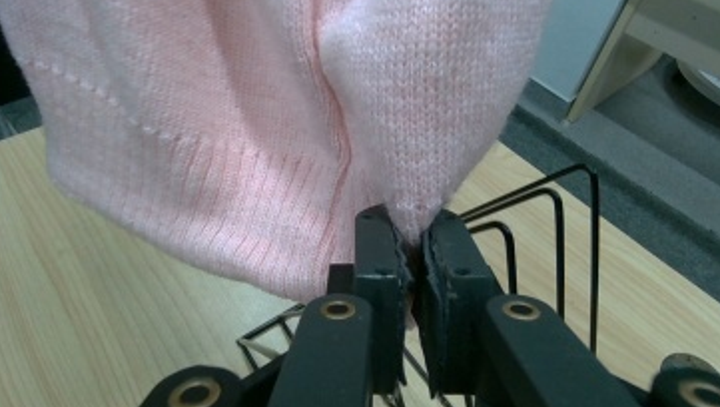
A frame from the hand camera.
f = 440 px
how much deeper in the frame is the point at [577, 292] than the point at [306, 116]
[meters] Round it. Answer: 0.22
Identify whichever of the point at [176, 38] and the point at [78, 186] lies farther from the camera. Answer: point at [78, 186]
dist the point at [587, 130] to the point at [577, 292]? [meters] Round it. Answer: 1.22
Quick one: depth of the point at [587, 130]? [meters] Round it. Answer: 1.39
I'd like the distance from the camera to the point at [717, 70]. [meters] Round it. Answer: 1.05
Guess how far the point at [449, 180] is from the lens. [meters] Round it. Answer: 0.10
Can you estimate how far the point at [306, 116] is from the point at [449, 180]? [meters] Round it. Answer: 0.06
